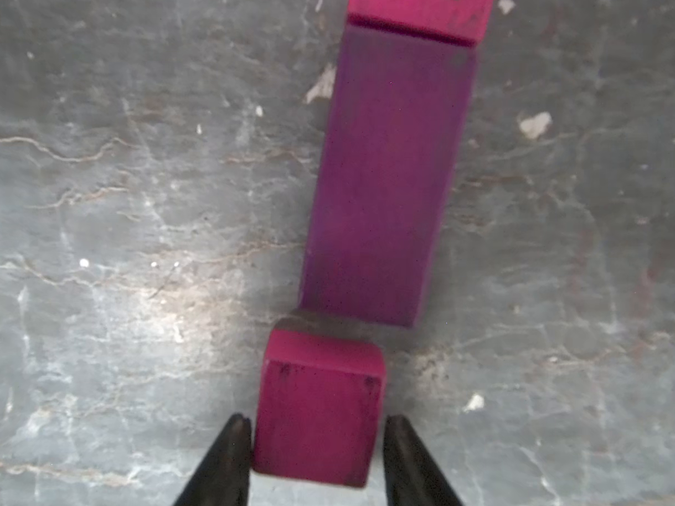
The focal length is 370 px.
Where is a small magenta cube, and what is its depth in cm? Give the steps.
Pixel: (318, 416)
Edges: (259, 399), (380, 419)
Size in the image = √((380 − 259)² + (419 − 399)²) = 123 px
Real size ≈ 2.9 cm
Distance from the camera = focal length × real size / size in the image = 370 × 2.9 / 123 = 8.7 cm
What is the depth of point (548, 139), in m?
0.093
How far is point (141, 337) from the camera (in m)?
0.105
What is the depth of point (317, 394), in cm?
8.8
